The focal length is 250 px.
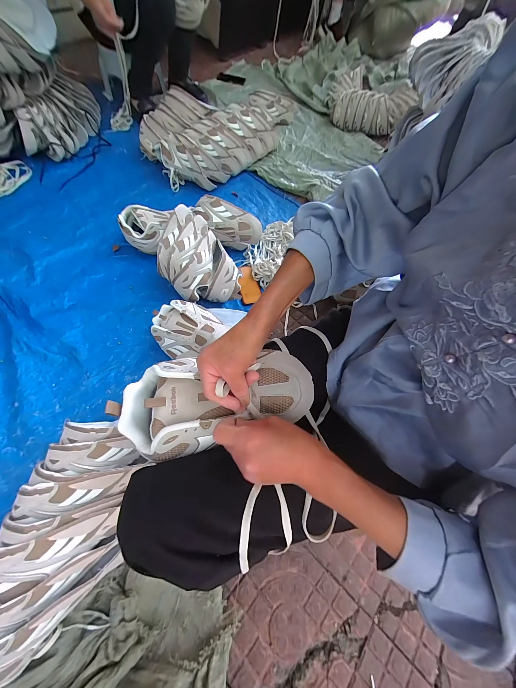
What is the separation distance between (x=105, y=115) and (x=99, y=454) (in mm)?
1565

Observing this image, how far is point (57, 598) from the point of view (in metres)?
0.41

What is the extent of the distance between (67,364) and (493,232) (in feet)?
2.94

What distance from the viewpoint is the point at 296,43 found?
1.86 meters

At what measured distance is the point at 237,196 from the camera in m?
1.07

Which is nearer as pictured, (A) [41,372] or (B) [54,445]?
(B) [54,445]

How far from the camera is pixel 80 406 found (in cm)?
64.7

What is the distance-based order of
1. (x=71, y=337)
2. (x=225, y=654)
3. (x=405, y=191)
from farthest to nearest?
(x=71, y=337), (x=225, y=654), (x=405, y=191)

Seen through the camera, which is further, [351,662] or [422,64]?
[422,64]

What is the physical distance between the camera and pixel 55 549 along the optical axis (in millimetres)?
412

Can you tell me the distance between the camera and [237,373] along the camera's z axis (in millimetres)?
267

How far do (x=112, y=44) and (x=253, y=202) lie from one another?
0.84 metres

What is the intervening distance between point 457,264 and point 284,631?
704mm

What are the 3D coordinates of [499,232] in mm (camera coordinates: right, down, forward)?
(182, -84, 186)

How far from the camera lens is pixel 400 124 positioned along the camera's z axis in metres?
0.97

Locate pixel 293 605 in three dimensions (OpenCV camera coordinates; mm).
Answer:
(74, 542, 511)

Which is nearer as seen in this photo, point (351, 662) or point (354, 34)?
point (351, 662)

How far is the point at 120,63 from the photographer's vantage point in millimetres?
1103

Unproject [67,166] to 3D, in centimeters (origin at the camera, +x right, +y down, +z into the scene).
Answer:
(-81.4, -75.6, 104.9)

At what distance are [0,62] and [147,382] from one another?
1.29m

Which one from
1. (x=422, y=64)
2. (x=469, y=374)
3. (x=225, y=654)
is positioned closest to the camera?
(x=469, y=374)

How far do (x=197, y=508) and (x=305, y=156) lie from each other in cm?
151.9

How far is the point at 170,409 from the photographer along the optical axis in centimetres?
29.4
